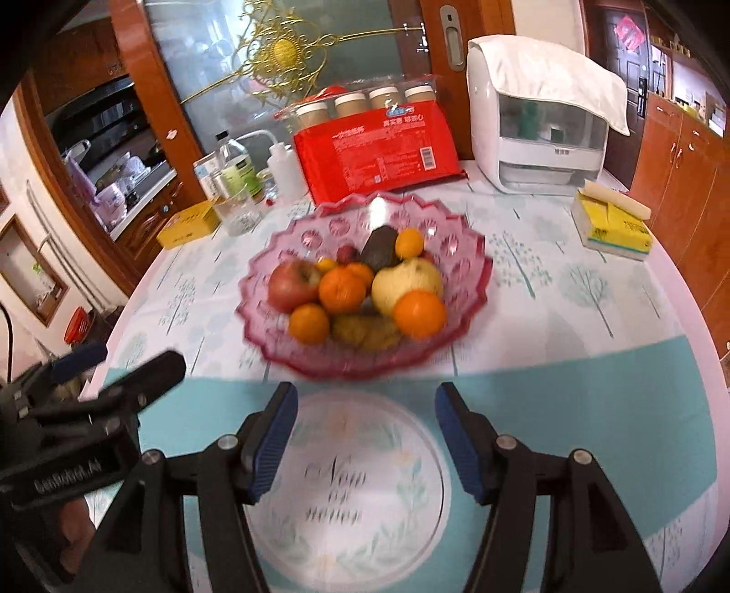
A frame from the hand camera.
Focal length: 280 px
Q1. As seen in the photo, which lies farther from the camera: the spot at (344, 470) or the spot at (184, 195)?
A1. spot at (184, 195)

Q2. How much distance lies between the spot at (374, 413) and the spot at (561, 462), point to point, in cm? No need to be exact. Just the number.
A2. 20

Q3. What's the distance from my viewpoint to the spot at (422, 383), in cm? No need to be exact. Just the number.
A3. 26

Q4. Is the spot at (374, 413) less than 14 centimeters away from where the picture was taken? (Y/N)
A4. N

